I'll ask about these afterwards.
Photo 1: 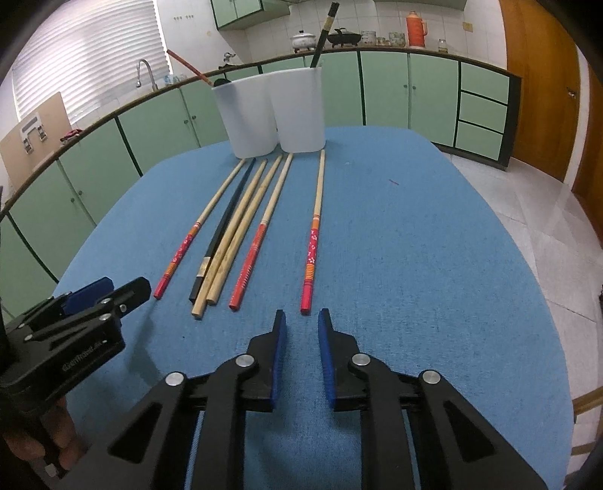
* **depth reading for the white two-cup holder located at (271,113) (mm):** 270
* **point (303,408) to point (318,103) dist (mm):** 311
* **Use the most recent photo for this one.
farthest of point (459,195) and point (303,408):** point (459,195)
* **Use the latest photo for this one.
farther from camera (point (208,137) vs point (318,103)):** point (208,137)
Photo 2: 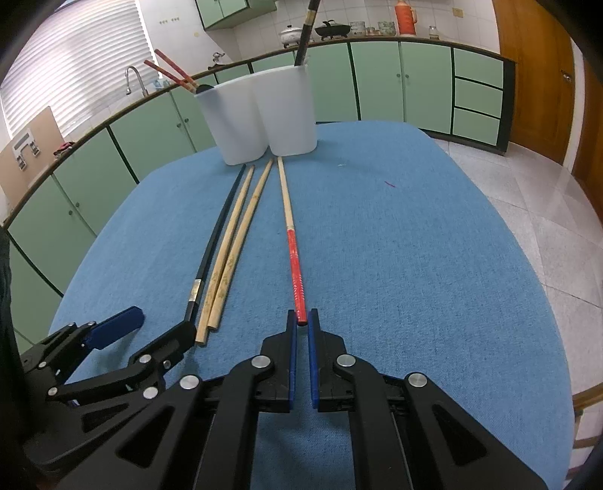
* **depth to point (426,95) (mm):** 1130
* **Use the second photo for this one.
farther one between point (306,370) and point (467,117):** point (467,117)
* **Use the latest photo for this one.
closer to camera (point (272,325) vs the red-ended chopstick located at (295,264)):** point (272,325)
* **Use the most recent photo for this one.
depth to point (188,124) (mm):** 1287
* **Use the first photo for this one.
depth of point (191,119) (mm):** 1268
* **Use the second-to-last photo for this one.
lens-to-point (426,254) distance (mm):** 150
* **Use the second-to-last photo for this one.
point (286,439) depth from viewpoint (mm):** 84
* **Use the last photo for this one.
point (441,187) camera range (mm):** 194
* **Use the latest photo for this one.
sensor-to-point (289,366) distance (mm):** 78
